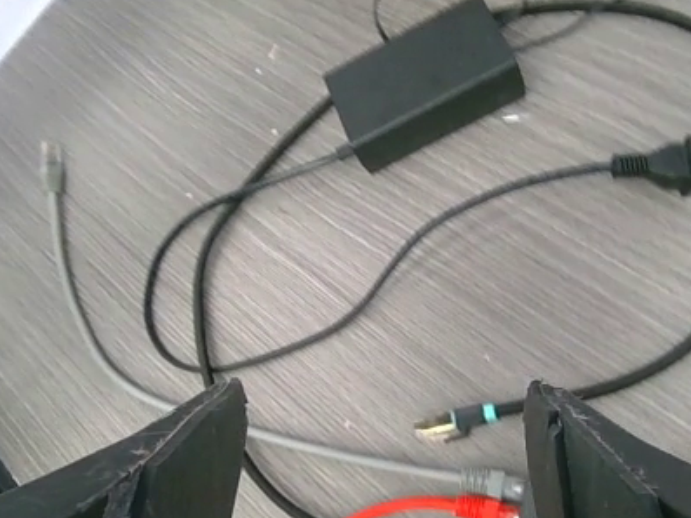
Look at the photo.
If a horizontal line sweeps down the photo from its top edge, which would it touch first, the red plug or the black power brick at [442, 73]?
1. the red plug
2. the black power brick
2
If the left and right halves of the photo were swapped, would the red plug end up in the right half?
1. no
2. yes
1
